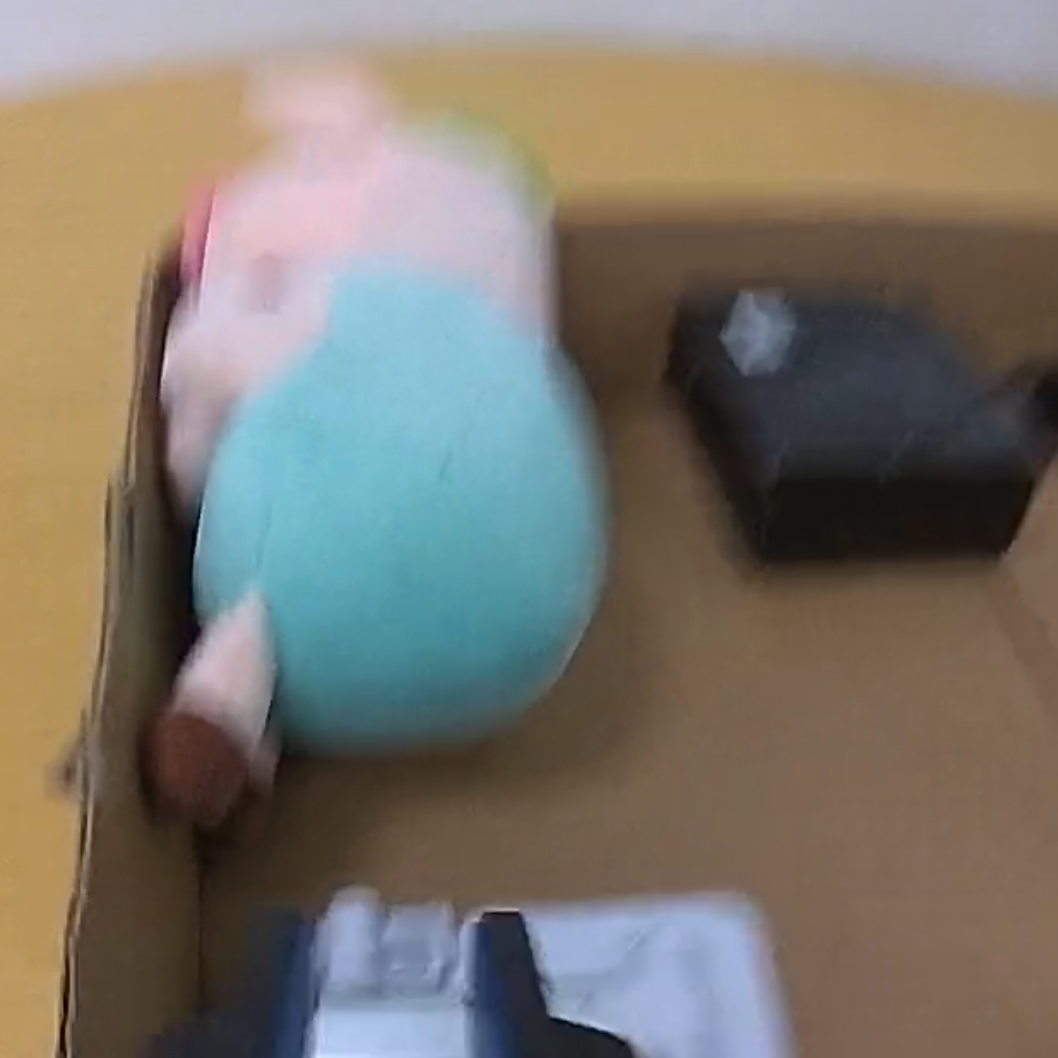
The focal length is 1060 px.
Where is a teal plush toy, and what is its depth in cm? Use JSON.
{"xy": [377, 418], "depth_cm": 20.3}
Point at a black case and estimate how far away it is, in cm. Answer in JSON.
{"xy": [853, 433], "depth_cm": 28.0}
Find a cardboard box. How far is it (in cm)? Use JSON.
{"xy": [918, 759], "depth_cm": 25.8}
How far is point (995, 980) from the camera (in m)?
0.214
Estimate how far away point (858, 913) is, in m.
0.229
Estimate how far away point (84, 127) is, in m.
0.616
